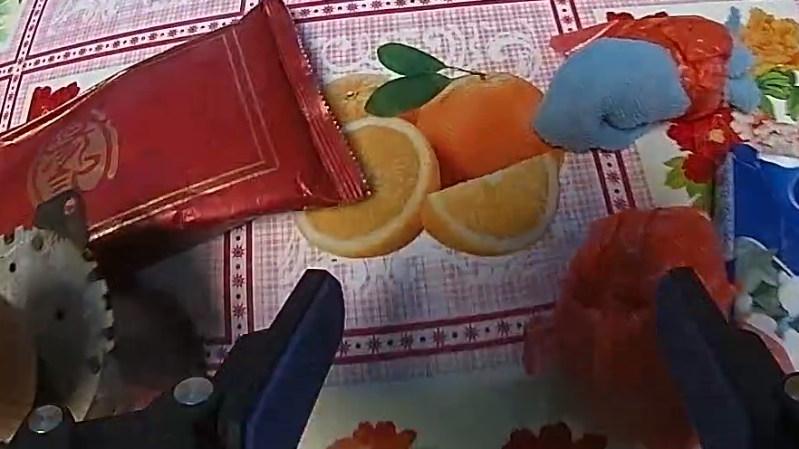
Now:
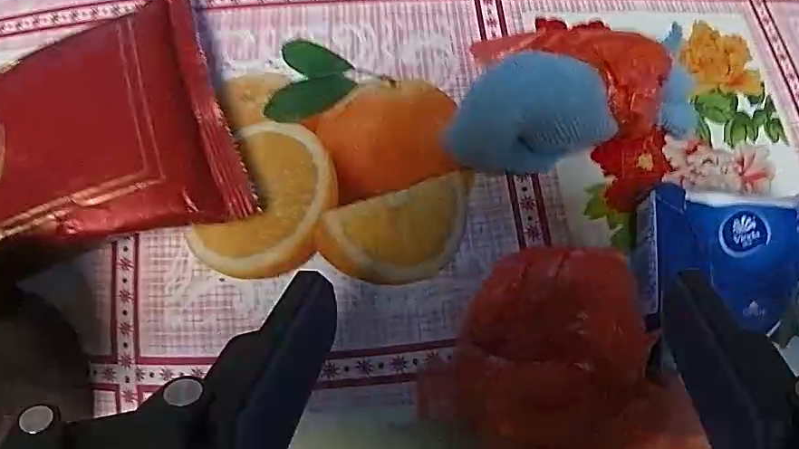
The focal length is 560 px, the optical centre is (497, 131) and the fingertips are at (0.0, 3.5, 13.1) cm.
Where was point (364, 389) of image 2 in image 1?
[472, 353]
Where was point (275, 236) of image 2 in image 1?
[384, 217]
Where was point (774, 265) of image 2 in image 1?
out of view
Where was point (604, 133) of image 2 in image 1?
[678, 109]
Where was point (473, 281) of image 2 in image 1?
[569, 249]
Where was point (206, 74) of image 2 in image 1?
[311, 76]
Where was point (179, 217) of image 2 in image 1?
[295, 202]
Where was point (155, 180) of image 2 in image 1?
[270, 169]
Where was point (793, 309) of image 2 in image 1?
out of view
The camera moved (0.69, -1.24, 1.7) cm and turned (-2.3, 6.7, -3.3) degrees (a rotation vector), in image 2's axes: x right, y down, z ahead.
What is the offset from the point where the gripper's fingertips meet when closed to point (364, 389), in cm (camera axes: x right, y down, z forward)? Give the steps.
Same point in image 1: (472, 353)
Lens distortion: too large to triangulate
Depth by eye: about 13.5 cm
Right of the camera: about -3.6 cm
Down from the camera: about 6.9 cm
Offset = (right, down, depth) - fingertips = (-3.6, 6.9, 13.5) - (0.0, 3.5, 13.1) = (-3.6, 3.4, 0.4) cm
Between the fingers? no
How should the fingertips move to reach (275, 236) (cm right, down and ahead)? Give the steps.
Same point in image 1: (384, 217)
Lens distortion: too large to triangulate
Depth by eye: about 14.8 cm
Right of the camera: about -6.3 cm
Down from the camera: about 3.0 cm
Offset = (right, down, depth) - fingertips = (-6.3, 3.0, 14.8) - (0.0, 3.5, 13.1) = (-6.3, -0.5, 1.7) cm
Between the fingers? no
